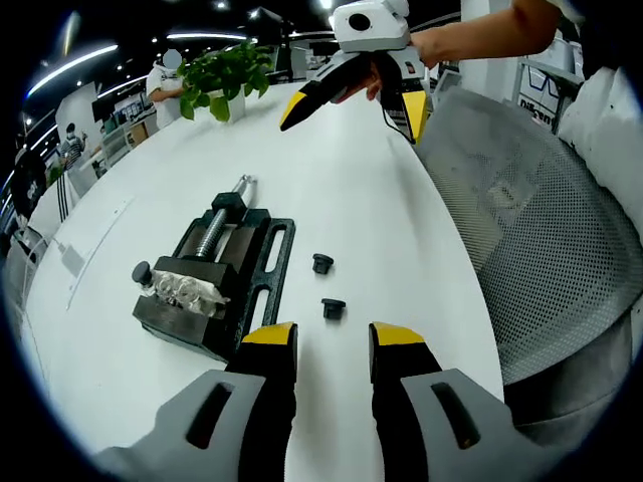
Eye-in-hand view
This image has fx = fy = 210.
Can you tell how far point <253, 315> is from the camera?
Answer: I'd say 155 millimetres.
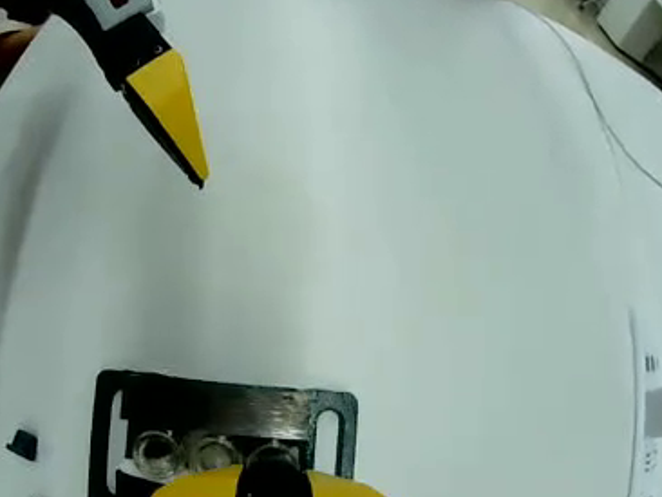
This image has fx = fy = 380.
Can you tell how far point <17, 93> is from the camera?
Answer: I'd say 233 millimetres.
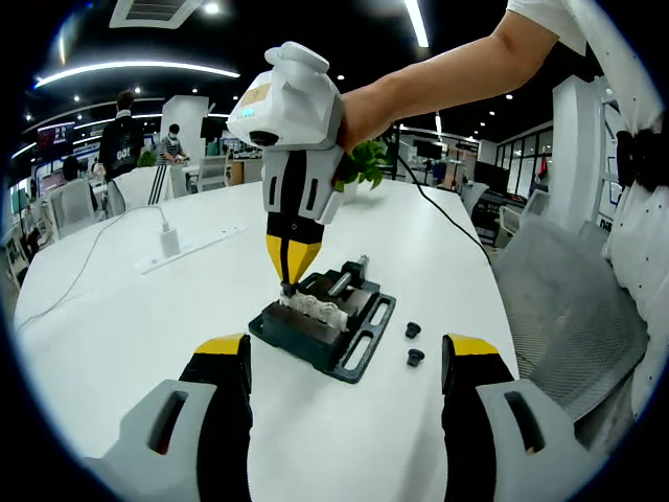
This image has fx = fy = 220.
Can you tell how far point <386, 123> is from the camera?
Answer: I'd say 183 millimetres.
